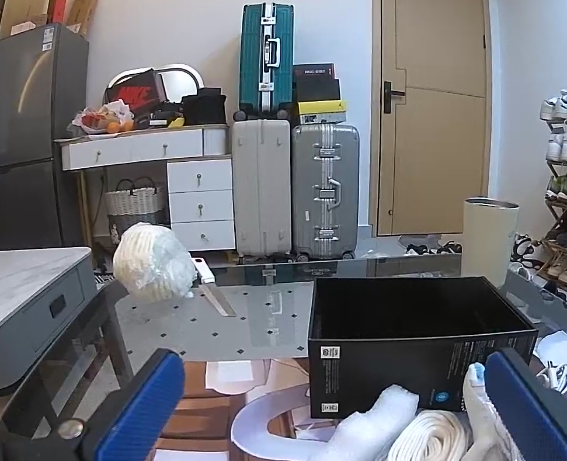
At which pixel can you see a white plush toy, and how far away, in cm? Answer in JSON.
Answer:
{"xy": [480, 432], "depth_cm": 16.1}

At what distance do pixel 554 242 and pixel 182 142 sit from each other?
6.495 feet

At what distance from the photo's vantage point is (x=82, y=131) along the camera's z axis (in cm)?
169.5

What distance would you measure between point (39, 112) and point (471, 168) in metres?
2.819

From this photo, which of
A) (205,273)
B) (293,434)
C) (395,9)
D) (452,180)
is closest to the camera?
(293,434)

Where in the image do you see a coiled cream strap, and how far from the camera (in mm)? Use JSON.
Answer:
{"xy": [422, 450], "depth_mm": 181}

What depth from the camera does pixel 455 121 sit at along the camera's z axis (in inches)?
87.58

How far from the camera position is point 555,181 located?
141.0 cm

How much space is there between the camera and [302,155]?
175.8 cm

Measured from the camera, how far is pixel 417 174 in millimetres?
2312

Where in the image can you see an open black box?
[419,336]

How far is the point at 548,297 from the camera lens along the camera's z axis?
41.7 cm

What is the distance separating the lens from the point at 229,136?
1780mm

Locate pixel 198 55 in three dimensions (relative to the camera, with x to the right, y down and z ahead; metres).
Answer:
(-0.563, -1.092, 2.037)

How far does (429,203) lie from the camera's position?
2375 millimetres

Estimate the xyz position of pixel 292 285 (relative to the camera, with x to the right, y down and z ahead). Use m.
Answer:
(0.012, 0.081, 0.531)

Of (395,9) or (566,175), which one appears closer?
(566,175)

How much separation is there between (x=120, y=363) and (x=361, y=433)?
0.862 feet

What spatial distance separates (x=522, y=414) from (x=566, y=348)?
33.6 centimetres
